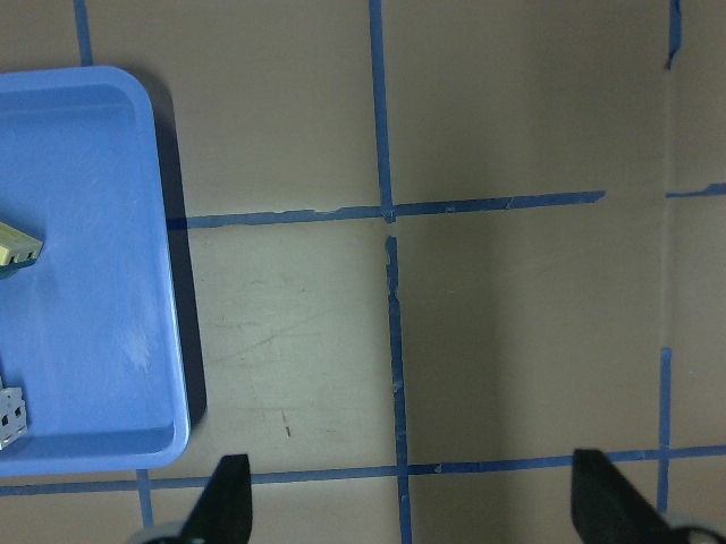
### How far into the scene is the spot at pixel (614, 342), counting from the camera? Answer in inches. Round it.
18 in

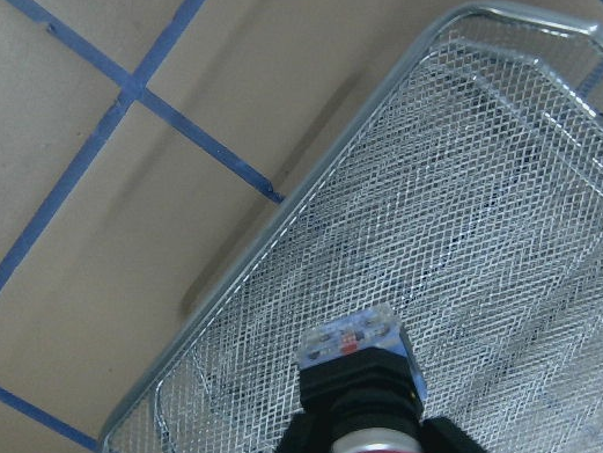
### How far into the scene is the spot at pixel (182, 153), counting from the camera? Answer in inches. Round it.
14 in

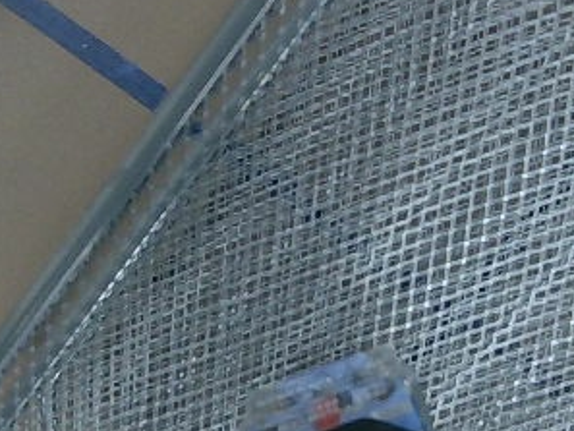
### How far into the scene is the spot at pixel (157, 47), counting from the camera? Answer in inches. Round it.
13 in

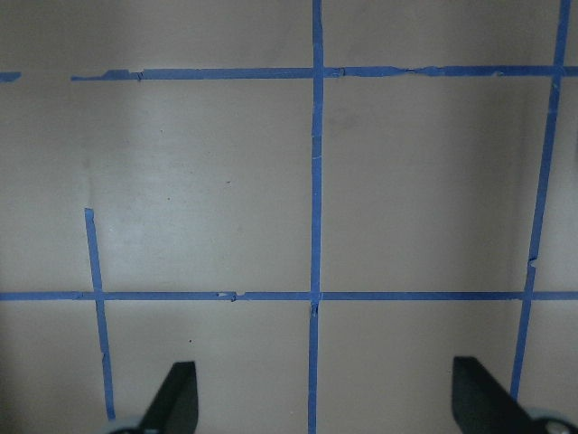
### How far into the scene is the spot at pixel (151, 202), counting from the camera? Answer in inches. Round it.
18 in

